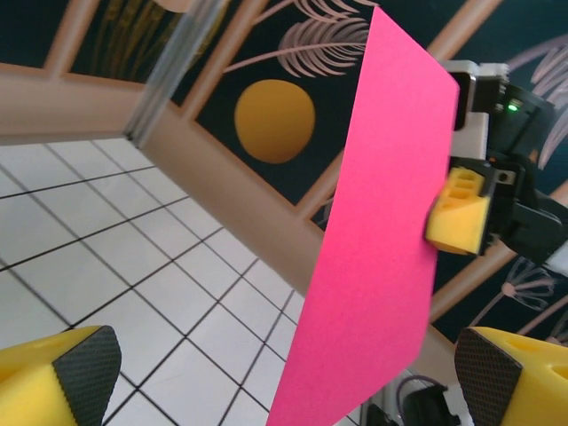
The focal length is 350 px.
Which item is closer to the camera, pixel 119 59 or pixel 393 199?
pixel 393 199

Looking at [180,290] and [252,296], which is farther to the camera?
[252,296]

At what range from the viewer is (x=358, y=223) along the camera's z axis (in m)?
0.154

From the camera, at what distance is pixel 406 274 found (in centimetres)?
19.9

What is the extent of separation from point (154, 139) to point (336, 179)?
1.472 feet

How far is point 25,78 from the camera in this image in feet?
1.727

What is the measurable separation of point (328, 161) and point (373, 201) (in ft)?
2.001

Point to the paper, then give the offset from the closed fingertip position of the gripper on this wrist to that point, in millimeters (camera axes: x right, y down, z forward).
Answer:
(382, 240), offset (47, -22, 77)

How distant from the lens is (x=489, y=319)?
0.738 metres

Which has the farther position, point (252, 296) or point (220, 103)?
point (220, 103)

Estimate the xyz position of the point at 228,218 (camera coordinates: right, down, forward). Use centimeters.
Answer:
(-12.4, 0.8, 81.0)

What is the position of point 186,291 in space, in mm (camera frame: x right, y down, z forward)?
(-148, 118, 542)

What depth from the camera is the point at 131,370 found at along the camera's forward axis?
1.291 feet

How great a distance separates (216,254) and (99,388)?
584 mm

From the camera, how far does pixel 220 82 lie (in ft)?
2.551

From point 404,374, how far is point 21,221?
2.486 ft

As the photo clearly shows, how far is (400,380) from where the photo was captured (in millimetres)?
729

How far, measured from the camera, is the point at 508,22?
0.596m
